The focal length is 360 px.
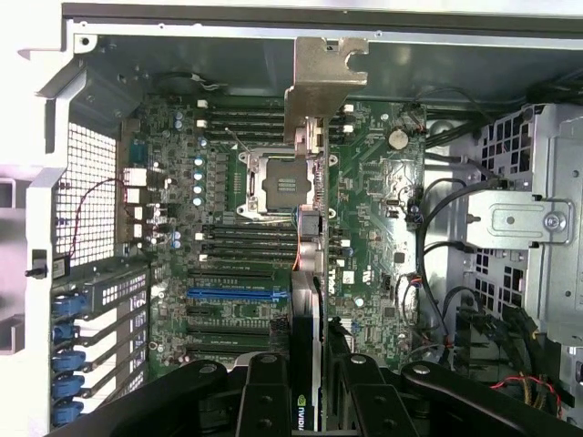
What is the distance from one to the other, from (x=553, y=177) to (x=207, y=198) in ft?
1.036

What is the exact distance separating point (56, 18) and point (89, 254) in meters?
0.176

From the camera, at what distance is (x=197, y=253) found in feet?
1.240

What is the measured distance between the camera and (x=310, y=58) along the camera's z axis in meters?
0.117

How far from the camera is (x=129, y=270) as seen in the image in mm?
344

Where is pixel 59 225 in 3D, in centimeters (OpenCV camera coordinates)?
(-16.1, 0.2, 24.7)

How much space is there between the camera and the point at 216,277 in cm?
37.8

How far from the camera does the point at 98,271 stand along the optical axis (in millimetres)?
312

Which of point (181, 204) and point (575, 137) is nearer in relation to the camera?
point (575, 137)

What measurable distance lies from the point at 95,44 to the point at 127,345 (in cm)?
25.8

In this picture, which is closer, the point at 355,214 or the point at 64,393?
the point at 64,393

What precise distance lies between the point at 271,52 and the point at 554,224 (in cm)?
26.4

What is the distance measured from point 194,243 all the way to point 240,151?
0.108 m

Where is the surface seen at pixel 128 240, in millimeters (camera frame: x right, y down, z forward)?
(-164, 18, 361)

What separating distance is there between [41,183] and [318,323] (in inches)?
8.22

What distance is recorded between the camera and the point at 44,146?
9.56 inches

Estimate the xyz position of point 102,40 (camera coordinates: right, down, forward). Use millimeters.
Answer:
(-125, -121, 236)

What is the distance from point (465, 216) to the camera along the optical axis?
0.978 feet

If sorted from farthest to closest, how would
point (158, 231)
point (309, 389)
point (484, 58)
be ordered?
point (158, 231), point (484, 58), point (309, 389)

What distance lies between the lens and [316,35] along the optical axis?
8.85 inches

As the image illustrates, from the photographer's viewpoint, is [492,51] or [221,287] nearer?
[492,51]

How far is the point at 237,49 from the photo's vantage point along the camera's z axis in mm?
248

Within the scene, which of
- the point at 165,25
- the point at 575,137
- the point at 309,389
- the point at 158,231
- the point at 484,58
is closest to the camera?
the point at 309,389
